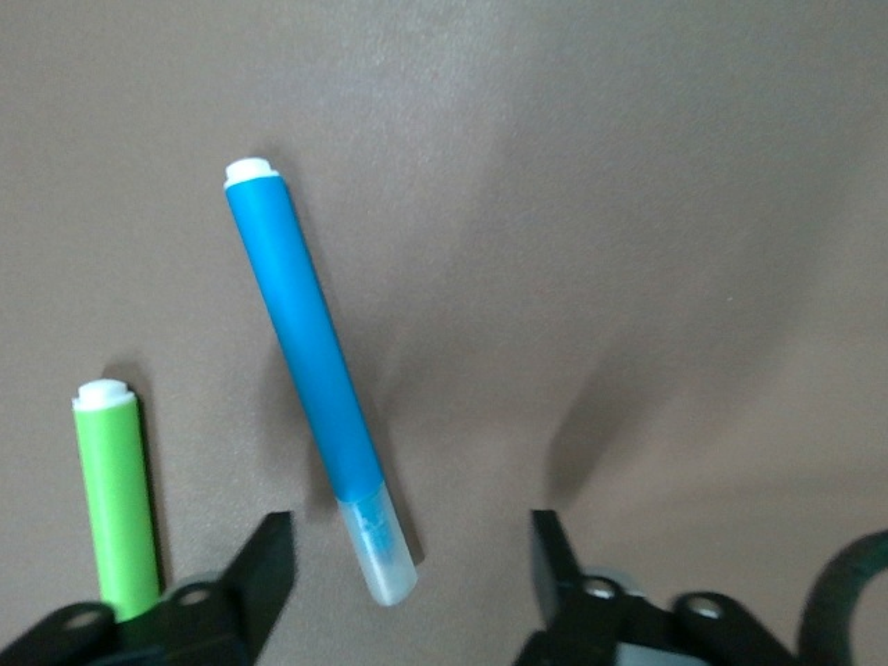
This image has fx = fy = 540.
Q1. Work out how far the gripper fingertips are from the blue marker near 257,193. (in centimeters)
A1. 10.6 cm

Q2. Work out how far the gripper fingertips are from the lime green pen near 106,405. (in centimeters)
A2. 9.4 cm

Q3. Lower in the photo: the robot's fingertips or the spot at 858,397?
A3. the robot's fingertips

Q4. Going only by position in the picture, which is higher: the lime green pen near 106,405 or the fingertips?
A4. the lime green pen near 106,405

